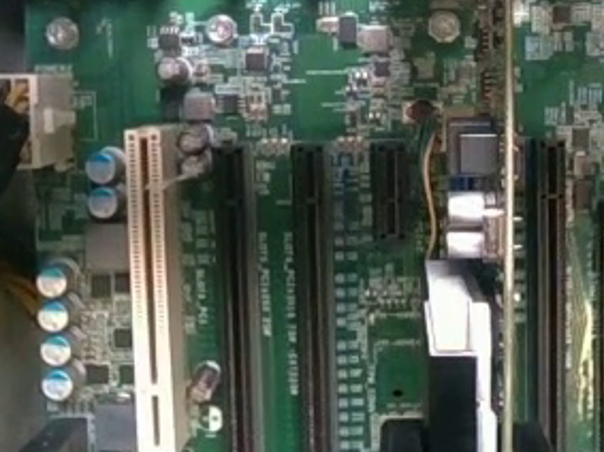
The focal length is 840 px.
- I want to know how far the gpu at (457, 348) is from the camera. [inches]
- The camera is 5.0 inches from the gpu at (457, 348).
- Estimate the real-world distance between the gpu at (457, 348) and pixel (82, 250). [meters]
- I get 0.134 meters.
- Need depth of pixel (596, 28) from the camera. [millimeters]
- About 209 millimeters from the camera.
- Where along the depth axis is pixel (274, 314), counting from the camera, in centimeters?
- Roughly 23.2 centimeters from the viewpoint.
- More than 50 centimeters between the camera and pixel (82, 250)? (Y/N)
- N
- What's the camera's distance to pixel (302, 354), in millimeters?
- It's about 232 millimeters away.
